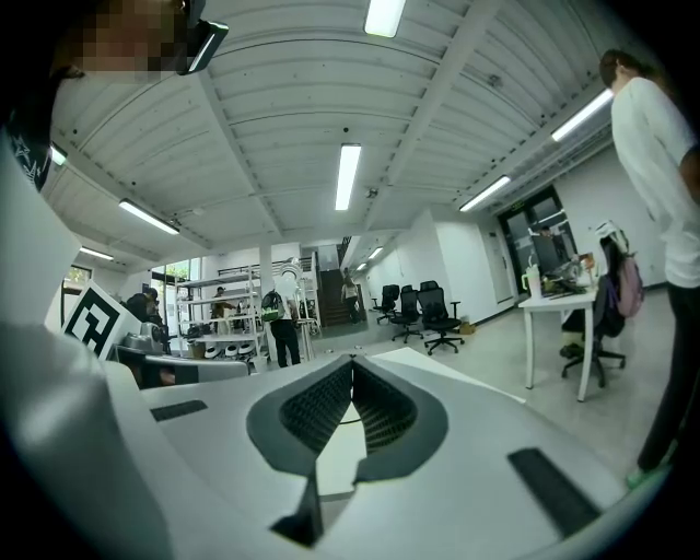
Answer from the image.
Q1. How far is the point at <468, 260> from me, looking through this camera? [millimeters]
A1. About 3208 mm.

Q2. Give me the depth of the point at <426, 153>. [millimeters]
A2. About 1920 mm.

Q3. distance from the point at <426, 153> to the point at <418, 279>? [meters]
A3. About 2.851 m.

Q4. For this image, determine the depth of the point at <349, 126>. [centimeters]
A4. About 144.6 cm.

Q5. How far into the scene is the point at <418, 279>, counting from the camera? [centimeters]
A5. About 403.5 cm.

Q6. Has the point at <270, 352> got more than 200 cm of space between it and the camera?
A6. Yes.

